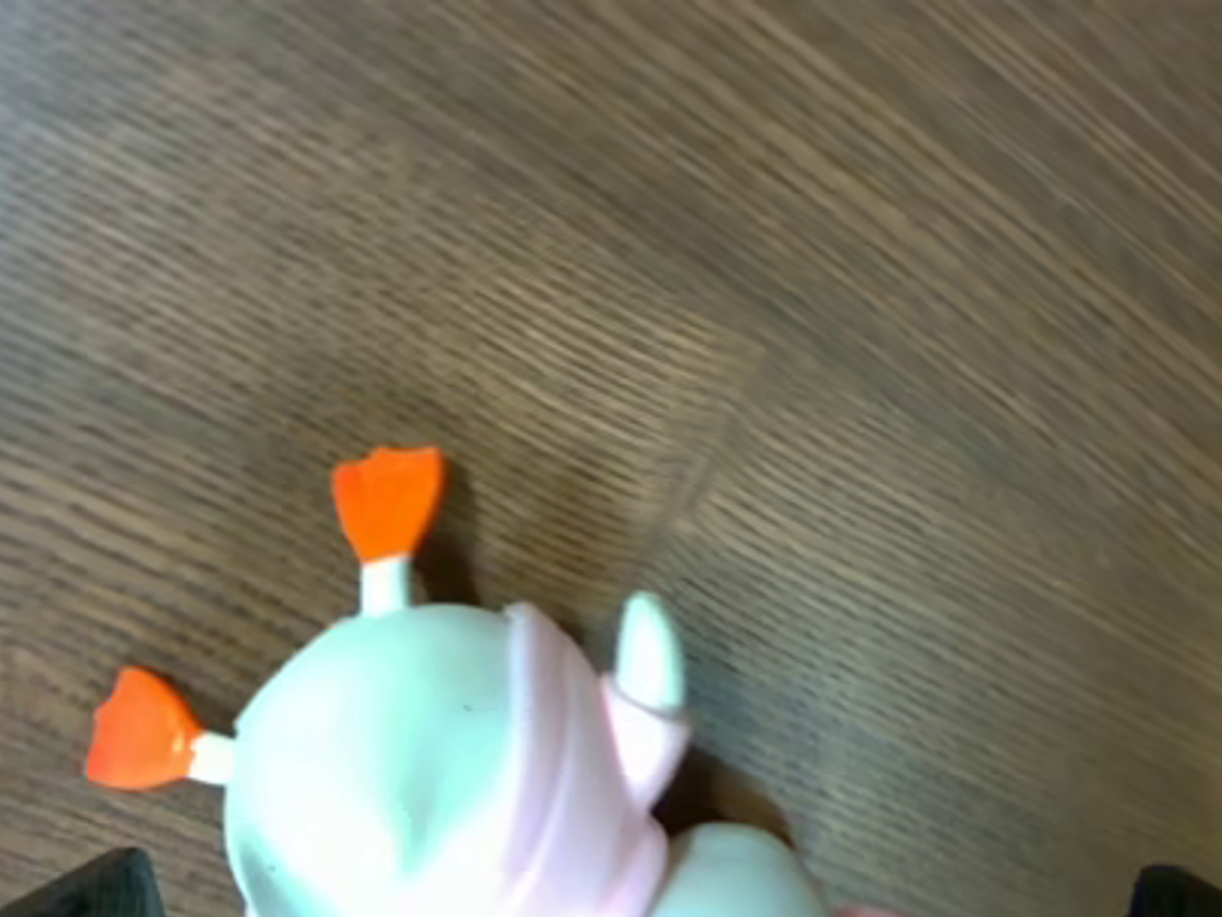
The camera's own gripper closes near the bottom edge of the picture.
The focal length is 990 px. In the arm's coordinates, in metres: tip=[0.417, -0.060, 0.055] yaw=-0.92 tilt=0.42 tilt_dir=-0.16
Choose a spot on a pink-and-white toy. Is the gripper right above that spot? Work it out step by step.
Pink-and-white toy: at (461, 833)
Spot straight below the gripper: (593, 797)
Error right in the image ≈ -0.016 m
Error up in the image ≈ 0.000 m
Image right, in the arm's axes = (cos(yaw), sin(yaw)) = (cos(-0.92), sin(-0.92)) = (0.606, -0.796)
Image up, in the arm's axes = (-sin(yaw), cos(yaw)) = (0.796, 0.606)
Move = error right × image right + error up × image up = -0.016 × (0.606, -0.796) + 0.000 × (0.796, 0.606) = (-0.010, 0.013) m
Target = tip + move = (0.417, -0.060) + (-0.010, 0.013) = (0.407, -0.047) m
Length of the move = √((-0.010)² + 0.013²) = 0.016 m
Lined up (within 0.02 m)? 0.016 < 0.02, so yes
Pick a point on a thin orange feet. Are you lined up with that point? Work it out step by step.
Thin orange feet: at (388, 500)
Spot straight below the gripper: (593, 797)
Error right in the image ≈ -0.022 m
Error up in the image ≈ 0.034 m
Image right, in the arm's axes = (cos(yaw), sin(yaw)) = (cos(-0.92), sin(-0.92)) = (0.606, -0.796)
Image up, in the arm's axes = (-sin(yaw), cos(yaw)) = (0.796, 0.606)
Move = error right × image right + error up × image up = -0.022 × (0.606, -0.796) + 0.034 × (0.796, 0.606) = (0.014, 0.038) m
Target = tip + move = (0.417, -0.060) + (0.014, 0.038) = (0.431, -0.022) m
Length of the move = √(0.014² + 0.038²) = 0.040 m
Lined up (within 0.02 m)? 0.040 ≥ 0.02, so no
